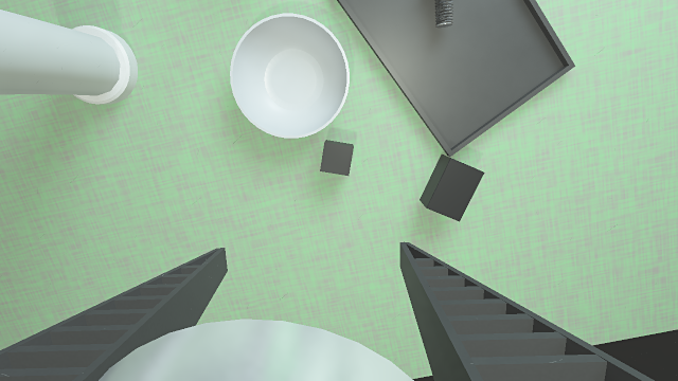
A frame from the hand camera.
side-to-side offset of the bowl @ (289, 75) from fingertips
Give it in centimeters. 5.3 cm to the left
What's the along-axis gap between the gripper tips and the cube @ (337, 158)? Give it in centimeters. About 28.3 cm
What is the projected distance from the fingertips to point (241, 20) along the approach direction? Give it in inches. About 12.6 in
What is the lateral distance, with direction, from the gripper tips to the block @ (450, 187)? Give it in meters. 0.142 m to the right
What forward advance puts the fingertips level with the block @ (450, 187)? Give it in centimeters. About 27.5 cm
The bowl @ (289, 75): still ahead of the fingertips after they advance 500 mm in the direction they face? No
